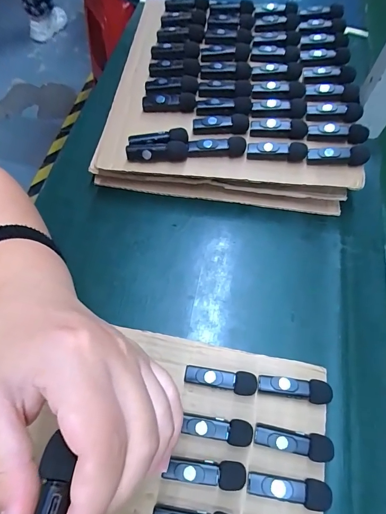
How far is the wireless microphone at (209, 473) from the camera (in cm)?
25.7
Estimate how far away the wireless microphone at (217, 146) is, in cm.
35.1
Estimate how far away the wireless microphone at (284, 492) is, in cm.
25.3
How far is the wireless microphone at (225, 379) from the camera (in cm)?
28.8
